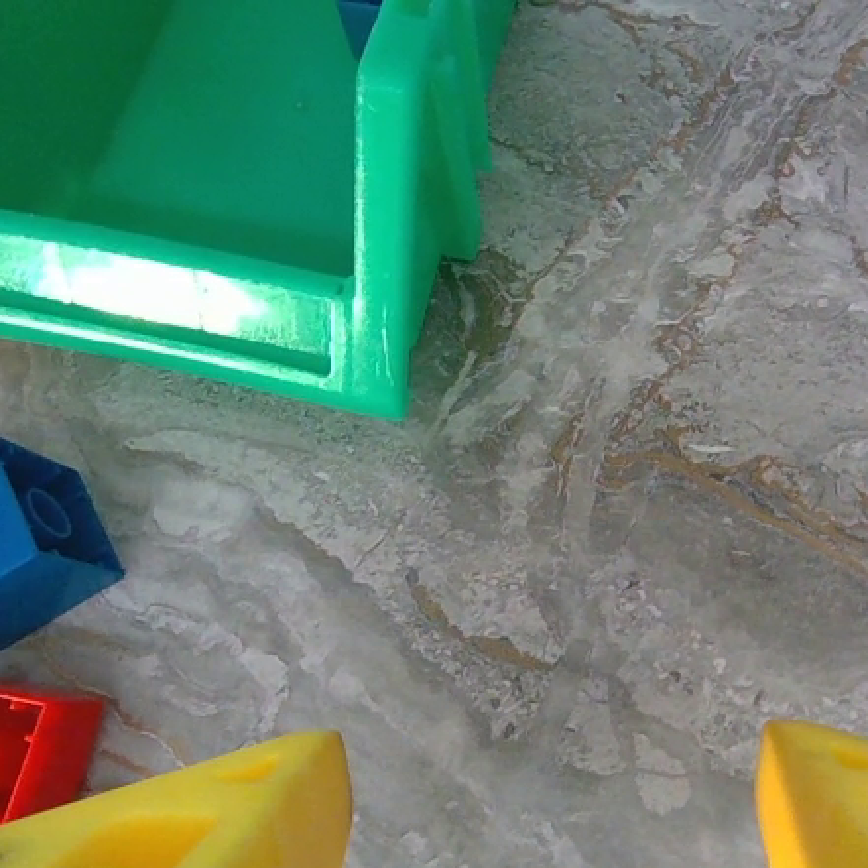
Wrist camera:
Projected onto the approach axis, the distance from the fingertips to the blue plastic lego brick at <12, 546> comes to 64 millimetres.
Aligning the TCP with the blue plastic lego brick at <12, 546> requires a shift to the left.
